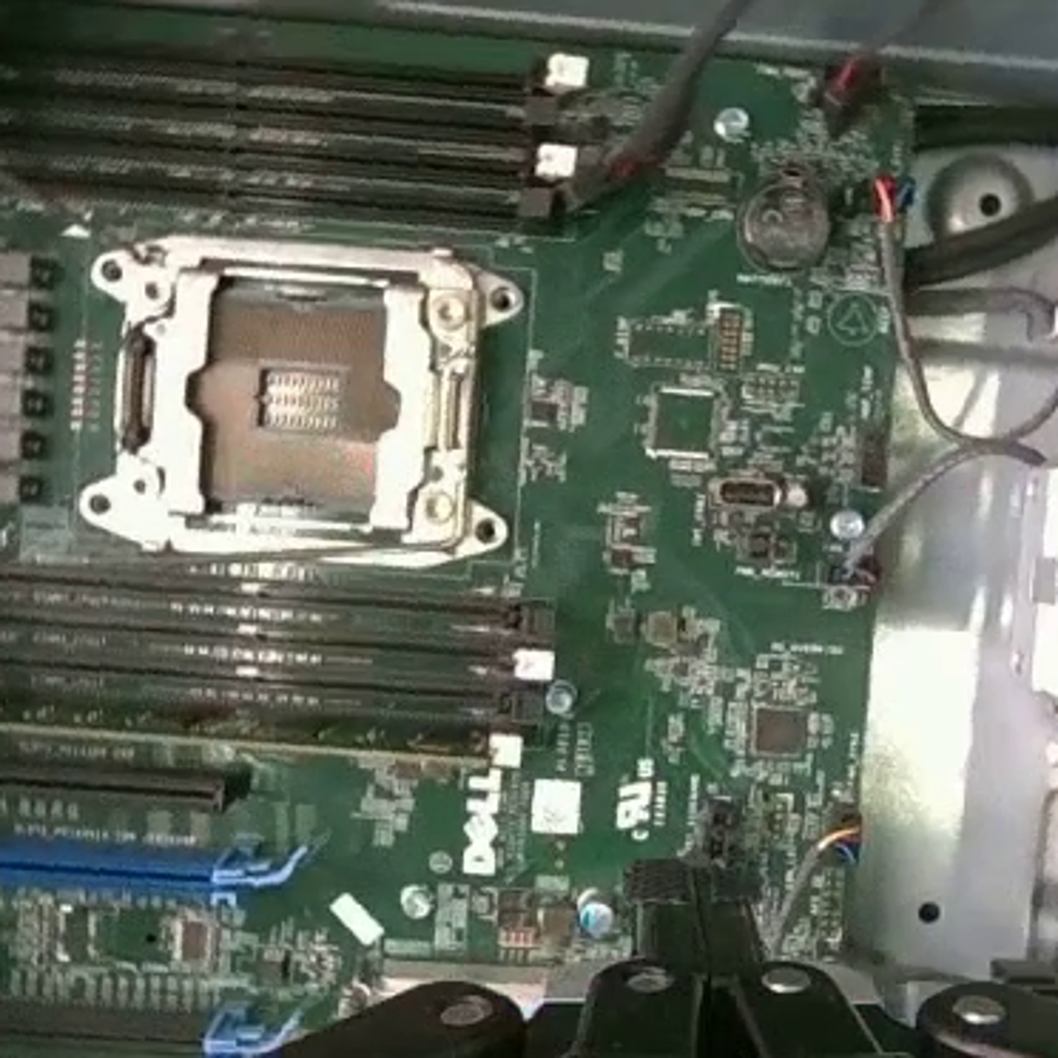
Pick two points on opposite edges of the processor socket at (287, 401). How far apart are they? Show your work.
True size ≈ 8.5 cm
Edges: (118, 391), (473, 413)
Size in pixels = √((473 − 118)² + (413 − 391)²) = 356 px
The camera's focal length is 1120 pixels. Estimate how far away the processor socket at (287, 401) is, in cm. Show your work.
Distance from the camera = focal length × true size ÷ size in pixels = 1120 × 8.5 ÷ 356 = 26.7 cm
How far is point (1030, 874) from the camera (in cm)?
29.3
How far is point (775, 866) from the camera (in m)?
0.278
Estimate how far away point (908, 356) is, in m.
0.272
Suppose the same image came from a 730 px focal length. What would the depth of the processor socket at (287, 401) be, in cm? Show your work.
Distance from the camera = focal length × true size ÷ size in pixels = 730 × 8.5 ÷ 356 = 17.4 cm
